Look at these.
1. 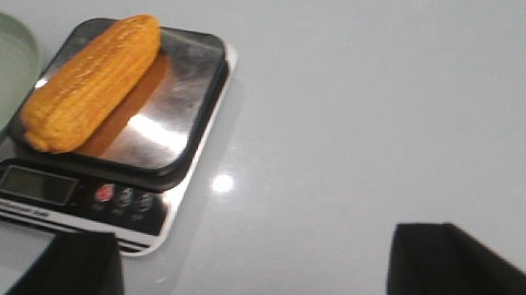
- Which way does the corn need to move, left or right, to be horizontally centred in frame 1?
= right
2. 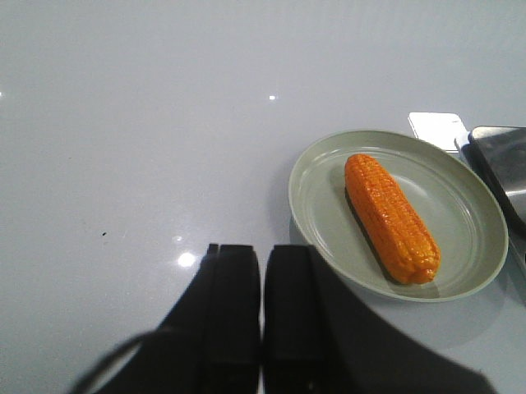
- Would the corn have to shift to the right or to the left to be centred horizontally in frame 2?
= left
